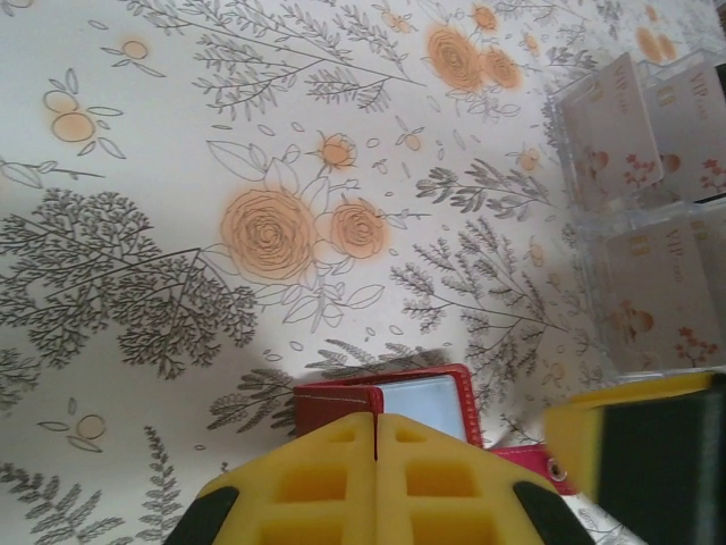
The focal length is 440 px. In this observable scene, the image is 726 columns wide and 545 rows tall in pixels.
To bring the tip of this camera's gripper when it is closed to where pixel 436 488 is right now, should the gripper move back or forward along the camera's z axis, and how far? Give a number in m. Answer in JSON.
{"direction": "back", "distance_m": 0.021}

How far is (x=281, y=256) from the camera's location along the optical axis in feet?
0.59

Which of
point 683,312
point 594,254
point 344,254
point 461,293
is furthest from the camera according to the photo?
point 594,254

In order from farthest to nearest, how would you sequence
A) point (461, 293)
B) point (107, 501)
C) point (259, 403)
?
point (461, 293) > point (259, 403) > point (107, 501)

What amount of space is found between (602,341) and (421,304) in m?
0.14

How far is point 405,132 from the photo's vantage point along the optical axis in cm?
23.4

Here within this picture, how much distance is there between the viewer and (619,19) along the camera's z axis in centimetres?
40.9

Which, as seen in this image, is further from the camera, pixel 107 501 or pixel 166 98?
pixel 166 98

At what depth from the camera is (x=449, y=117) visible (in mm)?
254

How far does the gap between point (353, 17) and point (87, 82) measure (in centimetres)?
13.9

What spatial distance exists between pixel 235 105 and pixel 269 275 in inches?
2.98

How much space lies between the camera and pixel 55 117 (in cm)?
15.2

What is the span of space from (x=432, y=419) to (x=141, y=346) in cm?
11.2

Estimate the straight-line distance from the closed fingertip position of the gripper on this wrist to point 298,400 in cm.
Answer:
7.5

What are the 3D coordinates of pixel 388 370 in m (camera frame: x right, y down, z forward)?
(0.009, 0.042, 0.192)

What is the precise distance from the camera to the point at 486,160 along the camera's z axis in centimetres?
26.1

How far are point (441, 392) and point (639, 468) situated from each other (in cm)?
7.2

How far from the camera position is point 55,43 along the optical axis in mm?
158

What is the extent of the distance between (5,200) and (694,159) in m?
0.35

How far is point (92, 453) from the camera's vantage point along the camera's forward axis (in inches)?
5.27

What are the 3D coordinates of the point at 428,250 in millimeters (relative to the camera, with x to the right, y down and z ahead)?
(31, -11, 221)

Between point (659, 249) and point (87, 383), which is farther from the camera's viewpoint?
point (659, 249)

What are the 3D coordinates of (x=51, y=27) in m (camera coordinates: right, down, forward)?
(-0.115, -0.089, 0.159)

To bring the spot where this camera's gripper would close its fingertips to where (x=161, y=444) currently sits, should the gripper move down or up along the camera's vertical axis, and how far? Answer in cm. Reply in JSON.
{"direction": "down", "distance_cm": 2.2}

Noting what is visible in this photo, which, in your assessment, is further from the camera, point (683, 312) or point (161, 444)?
point (683, 312)

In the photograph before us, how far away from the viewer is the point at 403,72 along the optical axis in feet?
0.80

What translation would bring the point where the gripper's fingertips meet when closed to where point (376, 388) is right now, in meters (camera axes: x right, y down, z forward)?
(0.001, -0.005, 0.019)
